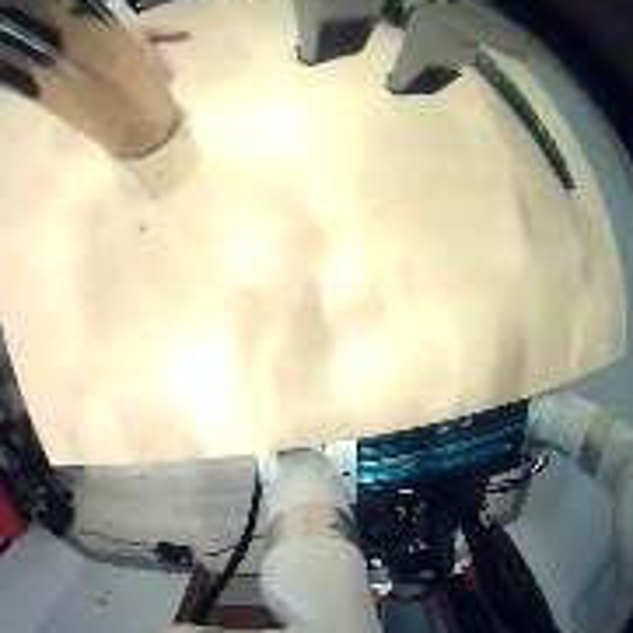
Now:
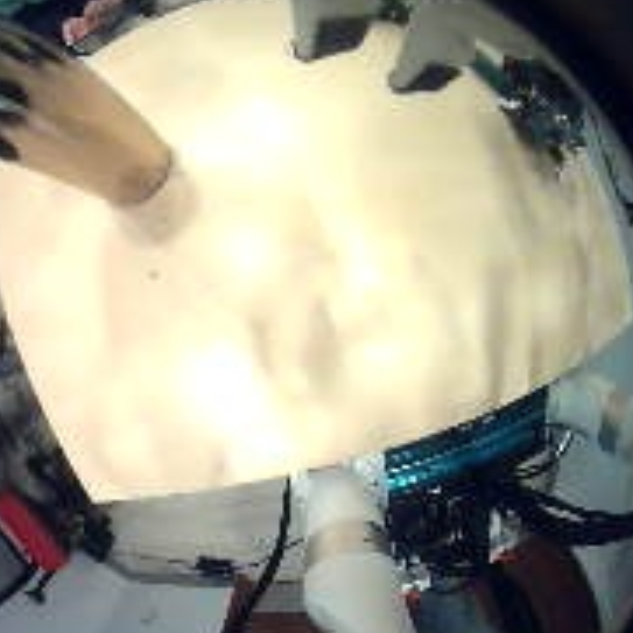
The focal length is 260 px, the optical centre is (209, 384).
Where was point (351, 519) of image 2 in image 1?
[318, 503]
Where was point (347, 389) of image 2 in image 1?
[327, 371]
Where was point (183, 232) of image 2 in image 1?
[182, 192]
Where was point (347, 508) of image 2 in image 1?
[315, 493]
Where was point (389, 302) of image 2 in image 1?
[380, 289]
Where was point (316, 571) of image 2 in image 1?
[275, 555]
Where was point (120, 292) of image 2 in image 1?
[109, 245]
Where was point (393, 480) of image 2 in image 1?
[362, 475]
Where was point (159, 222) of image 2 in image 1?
[157, 177]
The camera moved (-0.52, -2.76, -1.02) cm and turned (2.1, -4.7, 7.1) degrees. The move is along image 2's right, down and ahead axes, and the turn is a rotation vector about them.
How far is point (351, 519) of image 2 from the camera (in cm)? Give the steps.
In image 1: (318, 503)
Lens distortion: too large to triangulate
Depth by eye: about 23.5 cm
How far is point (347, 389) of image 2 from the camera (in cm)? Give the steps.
In image 1: (327, 371)
Lens distortion: too large to triangulate
Depth by eye: about 27.1 cm
